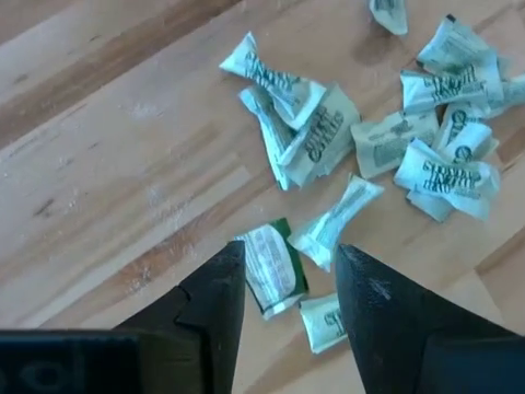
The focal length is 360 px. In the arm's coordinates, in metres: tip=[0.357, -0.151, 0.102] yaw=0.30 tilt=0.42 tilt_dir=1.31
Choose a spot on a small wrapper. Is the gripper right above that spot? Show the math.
Small wrapper: pixel (295, 92)
Where the gripper would land: (241, 233)
Offset right in the picture: about 0.026 m
Offset up in the picture: about 0.077 m
Picture right, in the arm's axes = (cos(yaw), sin(yaw)) = (cos(0.30), sin(0.30)) = (0.955, 0.296)
Picture up, in the arm's axes = (-sin(yaw), cos(yaw)) = (-0.296, 0.955)
Move = offset right * picture right + offset up * picture up = 0.026 * (0.955, 0.296) + 0.077 * (-0.296, 0.955) = (0.002, 0.081) m
New position = tip + move = (0.357, -0.151) + (0.002, 0.081) = (0.359, -0.070) m
Length of the move = sqrt(0.002^2 + 0.081^2) = 0.081 m
Lined up (within 0.02 m)? 0.081 >= 0.02, so no
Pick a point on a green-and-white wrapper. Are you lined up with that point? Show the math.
Green-and-white wrapper: pixel (276, 279)
Where the gripper would land: (241, 233)
Offset right in the picture: about 0.019 m
Offset up in the picture: about -0.027 m
Picture right, in the arm's axes = (cos(yaw), sin(yaw)) = (cos(0.30), sin(0.30)) = (0.955, 0.296)
Picture up, in the arm's axes = (-sin(yaw), cos(yaw)) = (-0.296, 0.955)
Move = offset right * picture right + offset up * picture up = 0.019 * (0.955, 0.296) + (-0.027) * (-0.296, 0.955) = (0.026, -0.020) m
New position = tip + move = (0.357, -0.151) + (0.026, -0.020) = (0.383, -0.171) m
Length of the move = sqrt(0.026^2 + (-0.020)^2) = 0.033 m
Lined up (within 0.02 m)? 0.033 >= 0.02, so no
